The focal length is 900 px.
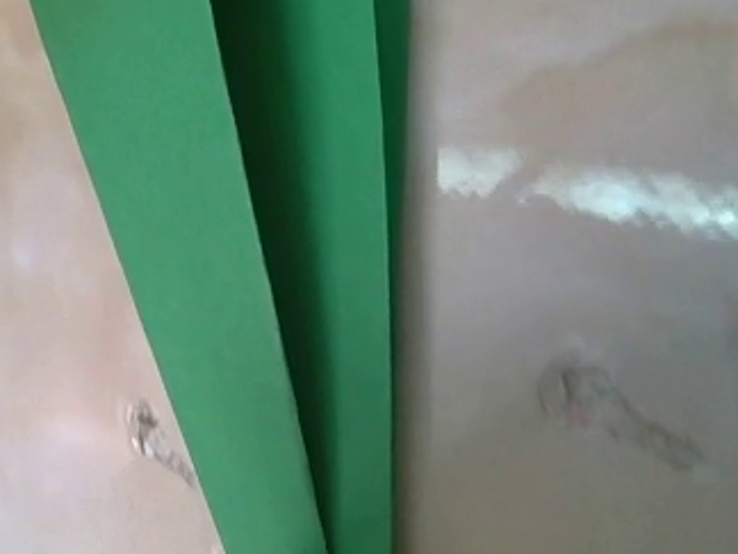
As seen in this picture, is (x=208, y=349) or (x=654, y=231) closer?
(x=654, y=231)

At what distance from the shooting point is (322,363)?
87 millimetres

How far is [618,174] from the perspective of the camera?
7.4 centimetres

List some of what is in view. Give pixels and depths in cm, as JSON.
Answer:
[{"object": "paper", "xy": [290, 247], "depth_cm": 8.8}]

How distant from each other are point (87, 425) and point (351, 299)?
46mm

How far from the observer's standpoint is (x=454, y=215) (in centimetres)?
8.2

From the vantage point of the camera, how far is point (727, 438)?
0.07 metres

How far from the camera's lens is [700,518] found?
7.2 cm

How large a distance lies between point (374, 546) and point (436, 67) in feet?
0.15

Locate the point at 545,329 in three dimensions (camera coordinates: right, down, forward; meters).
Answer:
(0.015, 0.005, 0.078)

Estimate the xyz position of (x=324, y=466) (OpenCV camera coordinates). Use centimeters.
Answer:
(-0.5, 1.9, 8.9)

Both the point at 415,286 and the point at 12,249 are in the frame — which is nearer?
the point at 415,286

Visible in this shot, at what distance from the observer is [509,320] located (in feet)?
0.26

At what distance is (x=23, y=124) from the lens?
0.375ft

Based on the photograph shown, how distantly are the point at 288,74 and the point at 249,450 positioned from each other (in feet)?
0.13

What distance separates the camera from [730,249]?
70 mm
